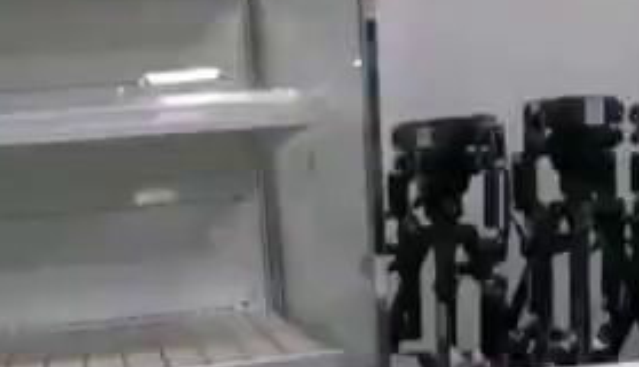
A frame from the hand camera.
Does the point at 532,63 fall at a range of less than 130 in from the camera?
yes
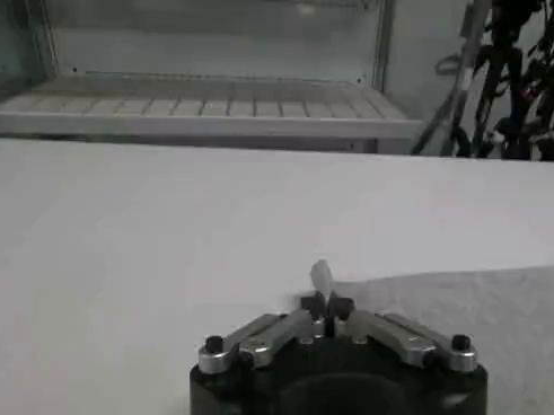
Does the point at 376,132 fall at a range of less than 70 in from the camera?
yes
